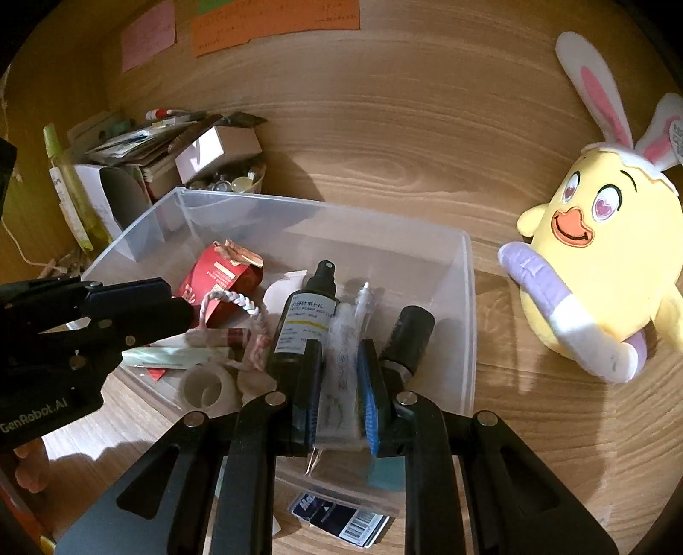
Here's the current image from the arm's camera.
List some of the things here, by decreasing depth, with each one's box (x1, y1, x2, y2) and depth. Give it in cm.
1. white cardboard box: [175, 126, 262, 184], 21.3 cm
2. red box: [175, 243, 263, 327], 20.1 cm
3. clear plastic bin: [83, 188, 476, 515], 19.1 cm
4. braided cord: [199, 290, 267, 335], 18.4 cm
5. black cylindrical bottle: [379, 306, 435, 384], 15.7 cm
6. black cylindrical bottle: [266, 260, 338, 380], 15.1 cm

